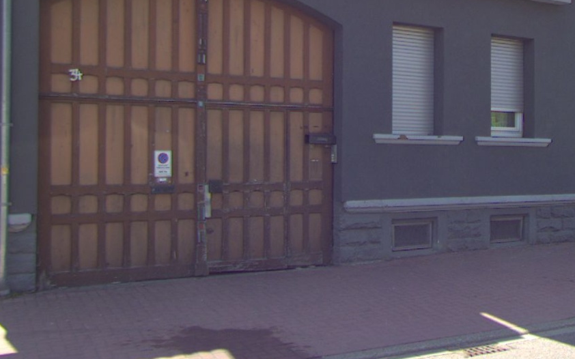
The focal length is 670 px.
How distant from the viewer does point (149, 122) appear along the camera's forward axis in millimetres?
8124

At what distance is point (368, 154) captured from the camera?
9.01 m

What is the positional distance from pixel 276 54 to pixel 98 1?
222 centimetres

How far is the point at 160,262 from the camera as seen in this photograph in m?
8.22

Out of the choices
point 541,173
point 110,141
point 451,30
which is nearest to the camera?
point 110,141

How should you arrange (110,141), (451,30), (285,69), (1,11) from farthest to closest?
1. (451,30)
2. (285,69)
3. (110,141)
4. (1,11)

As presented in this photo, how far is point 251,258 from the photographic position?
8.65m

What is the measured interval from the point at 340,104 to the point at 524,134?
3.30 meters

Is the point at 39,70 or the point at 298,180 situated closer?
the point at 39,70

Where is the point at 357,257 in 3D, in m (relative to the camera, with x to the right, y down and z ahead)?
(0.96, 1.01, 9.11)

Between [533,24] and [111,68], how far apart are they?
20.8 ft

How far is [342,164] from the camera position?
29.1 feet

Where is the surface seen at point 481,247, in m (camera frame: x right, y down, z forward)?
(2.82, 0.95, 9.62)

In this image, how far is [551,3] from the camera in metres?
10.3

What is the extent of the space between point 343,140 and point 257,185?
4.12 ft

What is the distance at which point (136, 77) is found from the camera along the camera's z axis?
316 inches

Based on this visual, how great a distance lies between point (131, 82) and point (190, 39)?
33.3 inches

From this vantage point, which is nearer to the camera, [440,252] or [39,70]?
[39,70]

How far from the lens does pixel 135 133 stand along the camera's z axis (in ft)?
26.5

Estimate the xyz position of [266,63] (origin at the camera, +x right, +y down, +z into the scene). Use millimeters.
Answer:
(-253, -1436, 8679)

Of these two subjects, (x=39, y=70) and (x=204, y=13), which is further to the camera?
(x=204, y=13)

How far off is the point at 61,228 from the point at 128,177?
0.89 meters

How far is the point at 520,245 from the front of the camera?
9.69 meters
